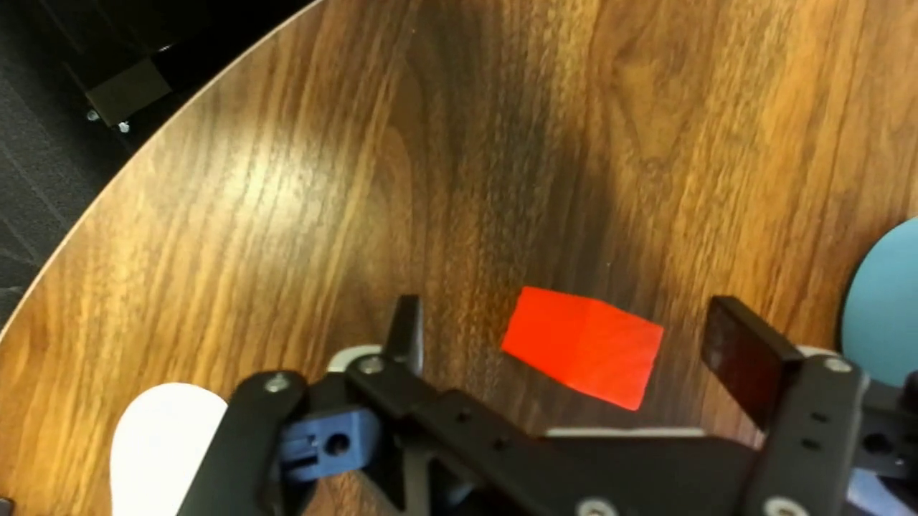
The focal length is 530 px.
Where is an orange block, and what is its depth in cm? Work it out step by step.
Position in the image: (582, 348)
Edge pixels: (566, 386), (597, 299)
Size in the image = sqrt((597 - 566)^2 + (386 - 299)^2) = 92 px
Actual size ≈ 2.9 cm
Depth = focal length * actual size / size in the image = 530 * 2.9 / 92 = 16.7 cm
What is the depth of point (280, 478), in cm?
8.7
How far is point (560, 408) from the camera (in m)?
0.23
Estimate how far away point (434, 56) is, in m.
0.21
